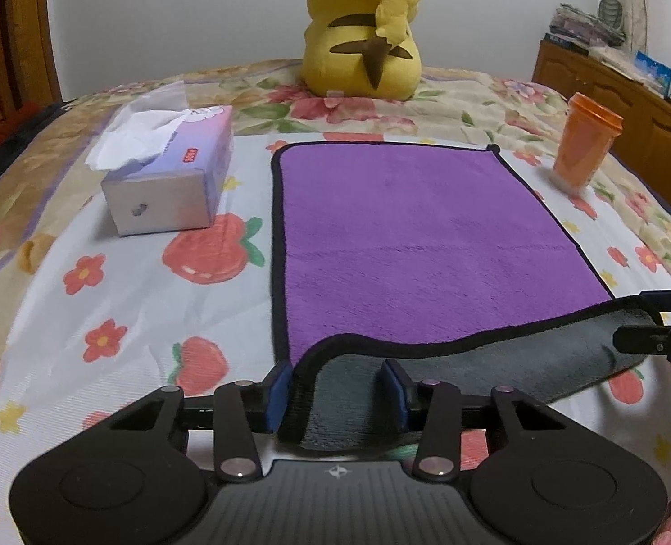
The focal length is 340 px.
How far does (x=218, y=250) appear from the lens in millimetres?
238

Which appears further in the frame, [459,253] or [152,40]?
[152,40]

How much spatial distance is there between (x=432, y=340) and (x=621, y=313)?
170 mm

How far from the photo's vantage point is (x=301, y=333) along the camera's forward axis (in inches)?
7.40

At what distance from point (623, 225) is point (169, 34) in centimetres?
171.5

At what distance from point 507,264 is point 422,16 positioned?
159.2cm

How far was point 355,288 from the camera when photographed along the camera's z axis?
0.709 feet

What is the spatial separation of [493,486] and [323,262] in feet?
0.629

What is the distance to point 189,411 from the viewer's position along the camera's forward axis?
86 mm

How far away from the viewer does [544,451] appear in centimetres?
5.5

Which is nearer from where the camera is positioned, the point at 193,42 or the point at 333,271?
the point at 333,271

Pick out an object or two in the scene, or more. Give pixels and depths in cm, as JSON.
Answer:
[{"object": "bedsheet", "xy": [111, 338], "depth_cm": 17.5}, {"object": "towel", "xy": [426, 235], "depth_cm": 26.0}]

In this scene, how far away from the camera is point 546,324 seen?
0.198 meters

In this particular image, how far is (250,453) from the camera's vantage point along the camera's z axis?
62 mm

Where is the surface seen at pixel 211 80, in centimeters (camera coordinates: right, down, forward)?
(-28.8, -45.1, 65.3)

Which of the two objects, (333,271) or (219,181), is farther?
(219,181)

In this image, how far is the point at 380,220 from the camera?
10.58 inches

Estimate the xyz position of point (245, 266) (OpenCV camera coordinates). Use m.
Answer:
(-0.062, -0.004, 0.228)
